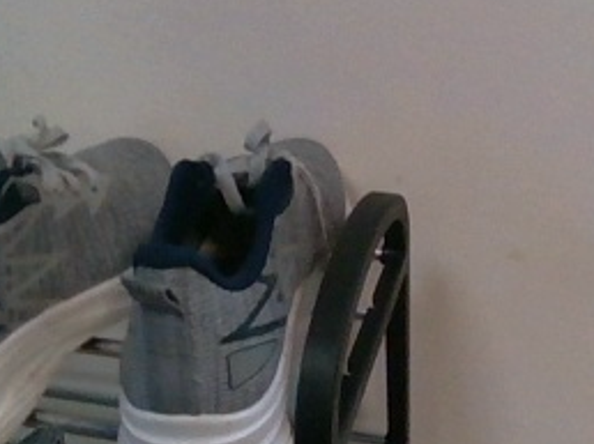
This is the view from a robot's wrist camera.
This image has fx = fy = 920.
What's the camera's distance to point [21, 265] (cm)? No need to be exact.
roughly 42 cm
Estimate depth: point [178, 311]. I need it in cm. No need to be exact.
roughly 35 cm
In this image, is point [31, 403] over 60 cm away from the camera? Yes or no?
no
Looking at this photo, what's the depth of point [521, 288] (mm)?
roughly 586 mm
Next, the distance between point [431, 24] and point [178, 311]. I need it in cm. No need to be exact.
roughly 25 cm
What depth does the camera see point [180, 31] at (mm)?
roughly 554 mm
